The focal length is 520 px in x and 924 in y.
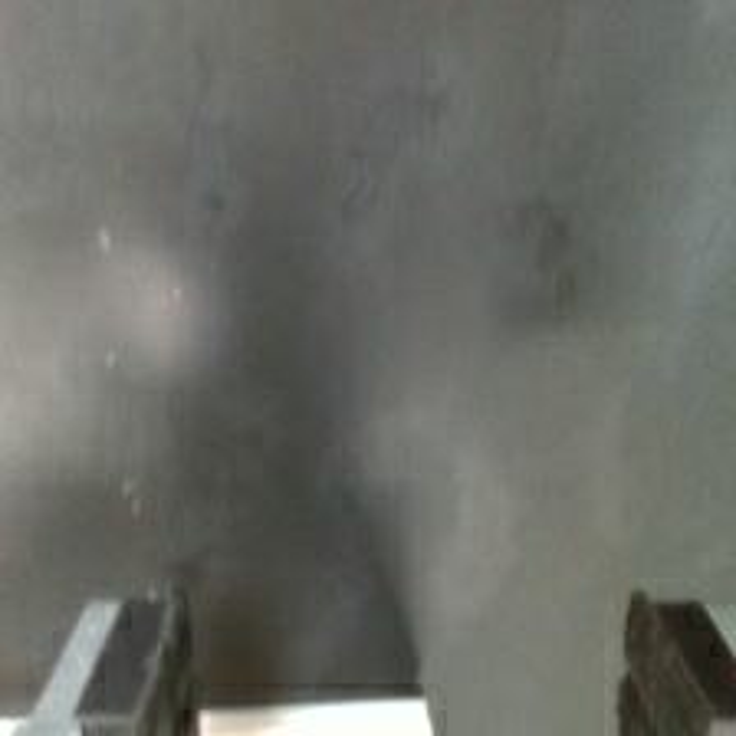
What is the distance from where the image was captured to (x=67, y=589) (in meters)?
0.10

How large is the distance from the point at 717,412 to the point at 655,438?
0.01 m

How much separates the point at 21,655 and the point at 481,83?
4.12 inches

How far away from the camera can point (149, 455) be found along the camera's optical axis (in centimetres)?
9.3

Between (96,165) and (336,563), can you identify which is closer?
(96,165)

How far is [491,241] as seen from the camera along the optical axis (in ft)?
0.30

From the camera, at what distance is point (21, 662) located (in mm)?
101

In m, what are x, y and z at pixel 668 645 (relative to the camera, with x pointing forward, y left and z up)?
(0.074, -0.042, -0.023)

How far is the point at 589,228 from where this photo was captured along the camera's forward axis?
94 millimetres

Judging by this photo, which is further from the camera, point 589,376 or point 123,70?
point 589,376

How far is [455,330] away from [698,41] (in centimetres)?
4.8

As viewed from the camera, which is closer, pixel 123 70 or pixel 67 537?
pixel 123 70

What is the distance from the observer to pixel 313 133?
81 mm

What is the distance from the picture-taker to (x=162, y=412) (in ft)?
0.30

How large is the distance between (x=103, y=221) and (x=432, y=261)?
5.3 cm

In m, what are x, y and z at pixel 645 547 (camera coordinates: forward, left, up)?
(0.120, -0.063, -0.024)

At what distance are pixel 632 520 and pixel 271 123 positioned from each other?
0.09 m

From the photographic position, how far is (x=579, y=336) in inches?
3.95

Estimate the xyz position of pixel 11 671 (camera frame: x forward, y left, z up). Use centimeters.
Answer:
(10.1, 7.1, -3.4)

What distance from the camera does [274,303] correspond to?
88mm

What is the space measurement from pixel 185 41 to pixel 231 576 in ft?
0.19
